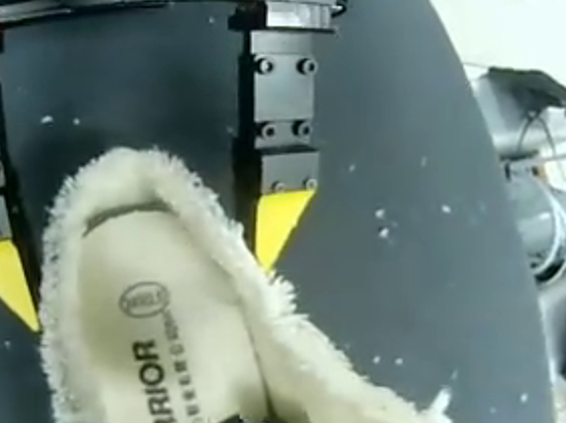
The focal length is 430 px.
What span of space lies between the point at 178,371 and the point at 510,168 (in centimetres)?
98.7

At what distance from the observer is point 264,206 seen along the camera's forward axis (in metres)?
0.135

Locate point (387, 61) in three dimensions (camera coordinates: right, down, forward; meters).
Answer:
(0.063, -0.091, 0.241)

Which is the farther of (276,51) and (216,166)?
(216,166)

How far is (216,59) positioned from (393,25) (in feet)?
0.416

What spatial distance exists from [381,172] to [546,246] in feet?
2.839

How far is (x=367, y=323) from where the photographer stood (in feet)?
0.632

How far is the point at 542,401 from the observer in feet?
0.755

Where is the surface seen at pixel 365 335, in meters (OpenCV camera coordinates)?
(0.039, 0.057, 0.191)

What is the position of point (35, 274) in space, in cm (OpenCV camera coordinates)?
(-7.7, 1.8, 11.6)

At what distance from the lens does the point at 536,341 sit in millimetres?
237

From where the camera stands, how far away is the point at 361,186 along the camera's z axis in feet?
0.688

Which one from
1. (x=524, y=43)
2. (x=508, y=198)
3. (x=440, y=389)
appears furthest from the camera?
(x=524, y=43)

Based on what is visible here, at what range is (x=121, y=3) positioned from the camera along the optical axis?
3.59 inches

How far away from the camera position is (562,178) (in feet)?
3.754

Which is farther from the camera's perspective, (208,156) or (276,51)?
(208,156)

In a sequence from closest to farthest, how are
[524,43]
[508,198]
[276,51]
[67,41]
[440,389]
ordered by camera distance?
[276,51]
[67,41]
[440,389]
[508,198]
[524,43]

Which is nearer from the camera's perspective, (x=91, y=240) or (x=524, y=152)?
(x=91, y=240)

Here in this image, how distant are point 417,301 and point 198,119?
138 mm

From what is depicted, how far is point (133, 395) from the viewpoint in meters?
0.128

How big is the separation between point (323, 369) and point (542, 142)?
1121 mm

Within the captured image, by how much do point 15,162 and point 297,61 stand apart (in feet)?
0.397

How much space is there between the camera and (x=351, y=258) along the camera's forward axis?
0.198 meters
